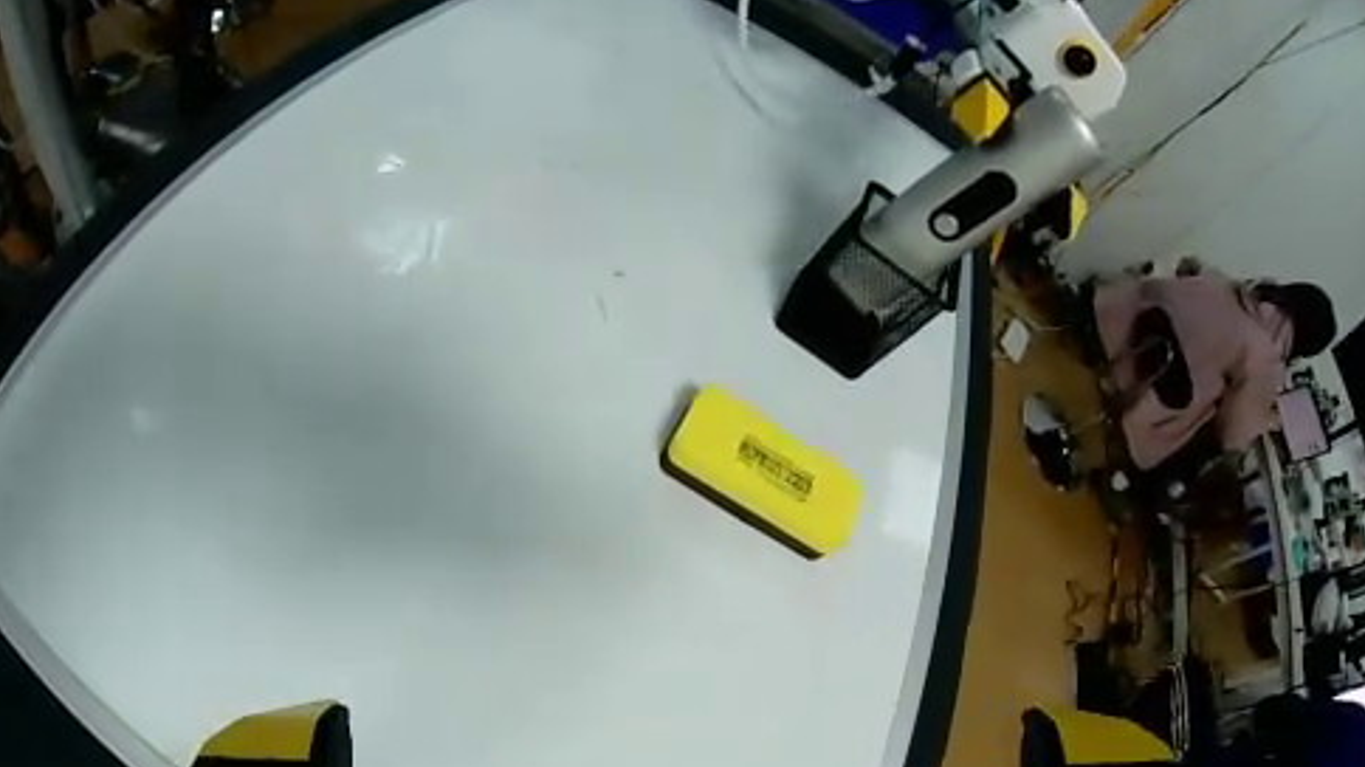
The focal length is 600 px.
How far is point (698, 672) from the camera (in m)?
0.28
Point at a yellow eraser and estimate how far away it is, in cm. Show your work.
Pixel: (731, 452)
Edges: (679, 420), (853, 530)
Apparent span = sqrt((853 - 679)^2 + (530 - 420)^2) = 206 px
Actual span: about 11.3 cm
Distance = focal length * actual span / apparent span = 600 * 11.3 / 206 = 32.9 cm
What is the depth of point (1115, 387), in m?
1.40
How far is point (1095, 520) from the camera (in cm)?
179.2
